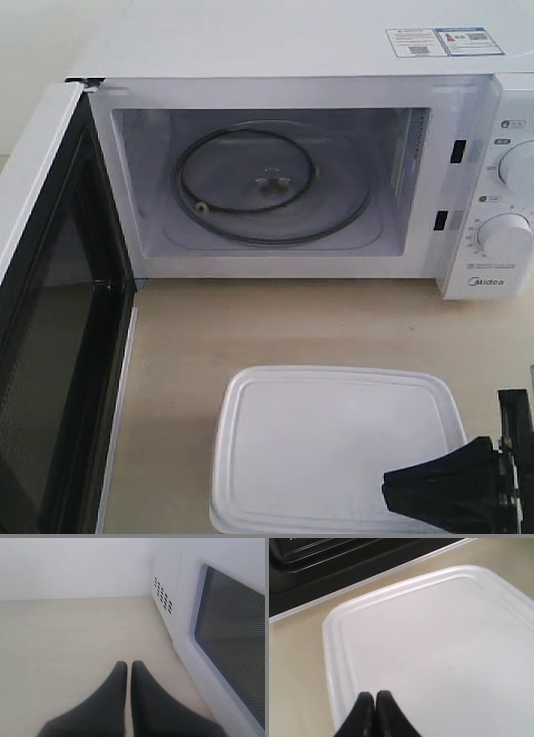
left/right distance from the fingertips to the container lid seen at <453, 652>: 69 millimeters to the right
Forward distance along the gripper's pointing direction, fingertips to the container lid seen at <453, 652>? 125 millimeters
